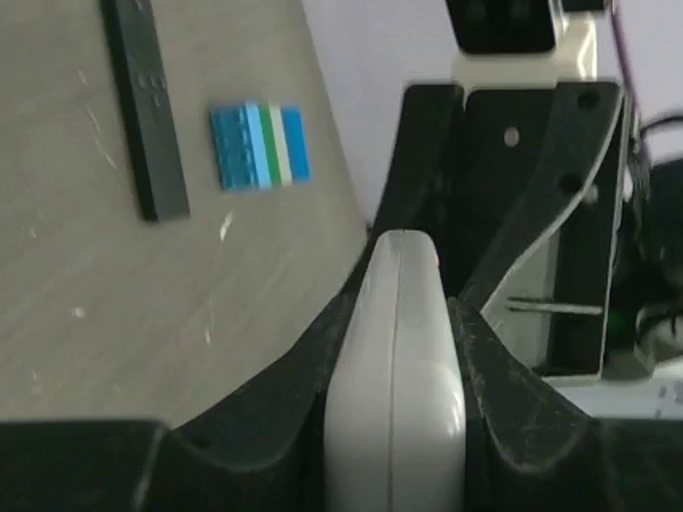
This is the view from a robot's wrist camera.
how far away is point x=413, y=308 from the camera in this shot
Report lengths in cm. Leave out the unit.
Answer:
10.3
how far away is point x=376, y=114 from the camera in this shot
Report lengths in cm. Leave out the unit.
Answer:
79.2
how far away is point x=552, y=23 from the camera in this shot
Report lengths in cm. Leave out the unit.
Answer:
24.3
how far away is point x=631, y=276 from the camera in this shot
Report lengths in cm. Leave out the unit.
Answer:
31.5
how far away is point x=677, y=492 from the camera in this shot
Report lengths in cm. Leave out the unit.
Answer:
3.1
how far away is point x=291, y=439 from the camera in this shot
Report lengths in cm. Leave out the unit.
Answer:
7.2
